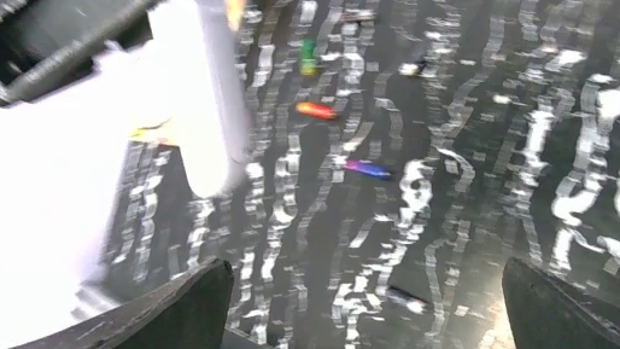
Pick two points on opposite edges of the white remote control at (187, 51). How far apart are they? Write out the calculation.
Actual size ≈ 3.1 cm
Opposite edges: (161, 57), (233, 42)
Apparent size = √((233 - 161)² + (57 - 42)²) = 74 px
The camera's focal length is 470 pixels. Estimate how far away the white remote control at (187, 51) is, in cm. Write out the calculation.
Depth = focal length × actual size / apparent size = 470 × 3.1 / 74 = 19.7 cm
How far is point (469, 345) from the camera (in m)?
0.35
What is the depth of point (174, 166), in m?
0.64
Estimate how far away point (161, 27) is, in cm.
17.9
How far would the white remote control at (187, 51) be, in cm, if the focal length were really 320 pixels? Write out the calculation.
Depth = focal length × actual size / apparent size = 320 × 3.1 / 74 = 13.4 cm
